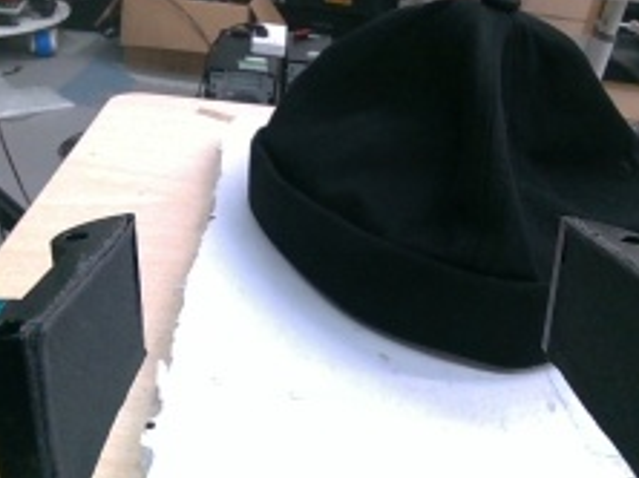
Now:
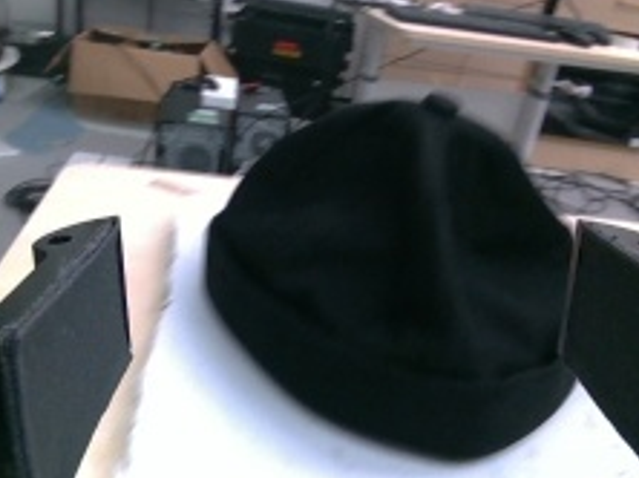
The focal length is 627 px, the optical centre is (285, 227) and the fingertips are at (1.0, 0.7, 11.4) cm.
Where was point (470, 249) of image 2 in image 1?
[527, 156]
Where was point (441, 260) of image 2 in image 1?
[497, 159]
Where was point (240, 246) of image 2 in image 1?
[284, 156]
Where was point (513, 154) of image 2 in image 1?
[580, 54]
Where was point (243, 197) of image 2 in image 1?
[288, 107]
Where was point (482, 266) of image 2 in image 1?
[539, 174]
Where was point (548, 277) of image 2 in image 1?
[612, 190]
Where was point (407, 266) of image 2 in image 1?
[460, 168]
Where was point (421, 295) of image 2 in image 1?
[475, 196]
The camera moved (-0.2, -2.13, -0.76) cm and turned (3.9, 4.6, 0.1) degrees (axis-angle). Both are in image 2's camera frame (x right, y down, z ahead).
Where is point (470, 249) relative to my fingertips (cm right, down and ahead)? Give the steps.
Match in image 1: (527, 156)
Lens distortion: small
Corrected for the turn = (527, 156) rotated by (-3.9, -4.6, -0.1) degrees = (470, 200)
Shift in y = 200 - 249 = -49 px
Pixels from centre = 200 - 227 = -27 px
Depth = (focal length * move down - pixels from centre * move ahead) / shift = (627 * (-2.13) - (-27) * (-0.76)) / (-49) = (-1335.51 - 20.52) / (-49) = -1356.03 / (-49) = 27.7 cm
Right of the camera = (x - centre x) * depth / focal length = (470 - 285) * 27.7 / 627 = 8.2 cm
Down from the camera = (y - centre y) * depth / focal length = (249 - 227) * 27.7 / 627 = 1.0 cm
Offset = (right, down, depth) - fingertips = (8.2, 1.0, 27.7) - (1.0, 0.7, 11.4) = (7.2, 0.3, 16.3) cm
Between the fingers? no
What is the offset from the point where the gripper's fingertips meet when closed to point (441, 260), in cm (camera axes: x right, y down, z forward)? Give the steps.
Match in image 1: (497, 159)
Lens distortion: small
Corrected for the turn = (497, 159) rotated by (-3.9, -4.6, -0.1) degrees = (441, 203)
Shift in y = 203 - 260 = -57 px
Pixels from centre = 203 - 227 = -24 px
Depth = (focal length * move down - pixels from centre * move ahead) / shift = (627 * (-2.13) - (-24) * (-0.76)) / (-57) = (-1335.51 - 18.24) / (-57) = -1353.75 / (-57) = 23.8 cm
Right of the camera = (x - centre x) * depth / focal length = (441 - 285) * 23.8 / 627 = 5.9 cm
Down from the camera = (y - centre y) * depth / focal length = (260 - 227) * 23.8 / 627 = 1.3 cm
Offset = (right, down, depth) - fingertips = (5.9, 1.3, 23.8) - (1.0, 0.7, 11.4) = (4.9, 0.6, 12.4) cm
Between the fingers? no
